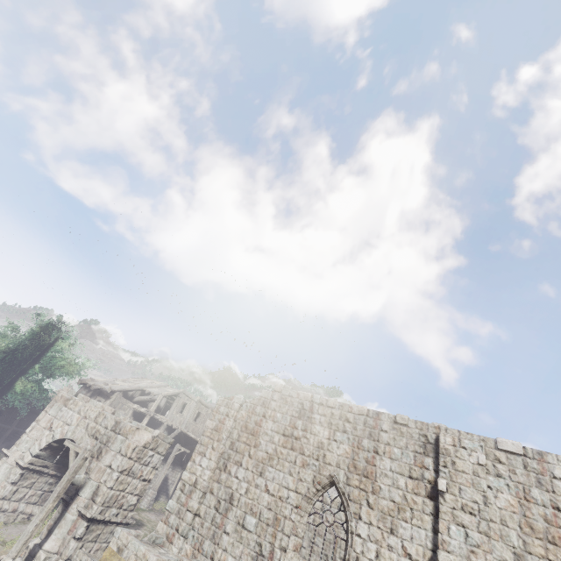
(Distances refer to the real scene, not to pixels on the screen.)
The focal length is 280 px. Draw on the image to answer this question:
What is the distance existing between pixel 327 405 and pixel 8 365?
31584mm

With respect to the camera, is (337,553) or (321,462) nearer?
(321,462)

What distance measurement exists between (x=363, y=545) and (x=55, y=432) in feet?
52.8

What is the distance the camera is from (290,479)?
35.9ft

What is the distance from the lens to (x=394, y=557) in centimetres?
852

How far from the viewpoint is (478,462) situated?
9.13 meters

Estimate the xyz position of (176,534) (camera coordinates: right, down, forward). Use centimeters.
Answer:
(-397, 969, 1071)

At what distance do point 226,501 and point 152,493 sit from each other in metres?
16.4

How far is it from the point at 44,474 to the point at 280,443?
45.1 ft

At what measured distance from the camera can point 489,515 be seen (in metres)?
8.41

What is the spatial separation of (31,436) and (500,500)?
21449 mm

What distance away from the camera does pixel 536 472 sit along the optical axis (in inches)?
344

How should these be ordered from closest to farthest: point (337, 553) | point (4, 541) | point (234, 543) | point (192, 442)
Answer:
point (234, 543) → point (4, 541) → point (337, 553) → point (192, 442)

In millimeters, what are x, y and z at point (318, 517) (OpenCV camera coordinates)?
(2377, 14780, 17484)

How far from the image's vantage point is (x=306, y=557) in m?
16.4

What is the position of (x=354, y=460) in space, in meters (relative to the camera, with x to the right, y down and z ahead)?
(2.79, 6.79, 10.58)

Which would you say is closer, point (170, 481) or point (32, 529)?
point (32, 529)

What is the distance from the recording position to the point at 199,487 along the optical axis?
455 inches

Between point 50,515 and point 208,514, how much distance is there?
10103 millimetres

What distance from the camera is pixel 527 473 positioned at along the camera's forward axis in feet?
28.8

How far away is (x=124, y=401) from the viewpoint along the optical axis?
84.3ft

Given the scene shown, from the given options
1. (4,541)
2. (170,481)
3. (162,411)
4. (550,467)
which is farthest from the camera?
(162,411)

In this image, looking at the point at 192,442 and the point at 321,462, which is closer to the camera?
the point at 321,462
